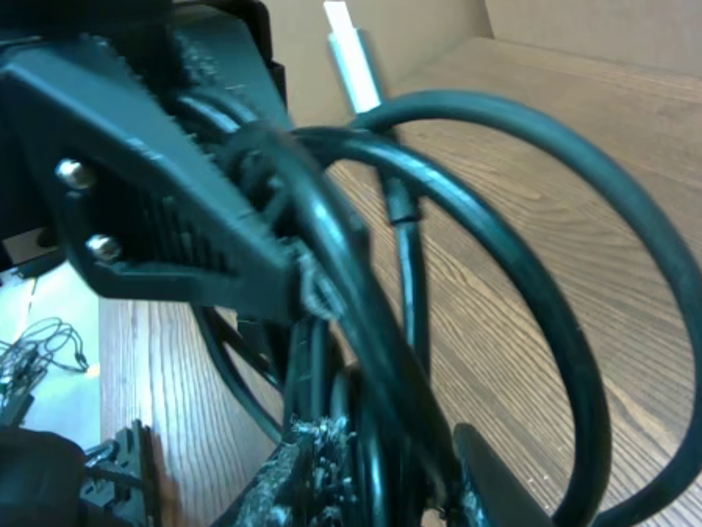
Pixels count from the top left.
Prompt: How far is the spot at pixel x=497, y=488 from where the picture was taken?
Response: Approx. 6.6 cm.

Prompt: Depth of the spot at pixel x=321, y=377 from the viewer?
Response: Approx. 10.2 cm.

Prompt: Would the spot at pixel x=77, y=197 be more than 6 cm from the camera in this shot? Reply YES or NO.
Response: YES.

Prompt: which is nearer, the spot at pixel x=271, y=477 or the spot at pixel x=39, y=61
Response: The spot at pixel x=271, y=477.

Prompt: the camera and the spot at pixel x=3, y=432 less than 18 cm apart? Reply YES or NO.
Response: NO.

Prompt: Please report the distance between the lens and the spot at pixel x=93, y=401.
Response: Approx. 215.7 cm.

